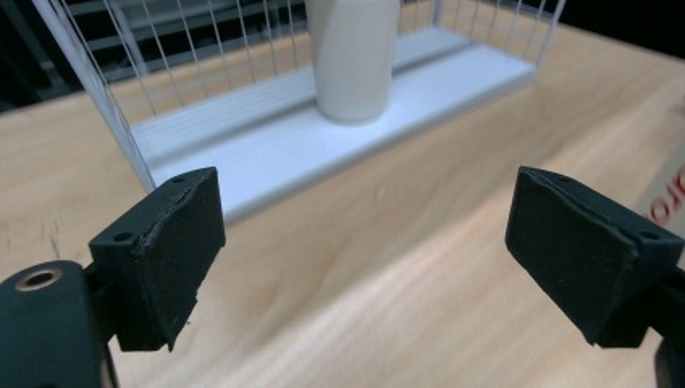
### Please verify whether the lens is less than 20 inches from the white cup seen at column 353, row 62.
yep

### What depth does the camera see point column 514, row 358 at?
19 centimetres

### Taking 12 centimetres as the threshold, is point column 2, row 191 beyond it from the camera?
yep

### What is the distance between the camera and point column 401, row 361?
18 centimetres

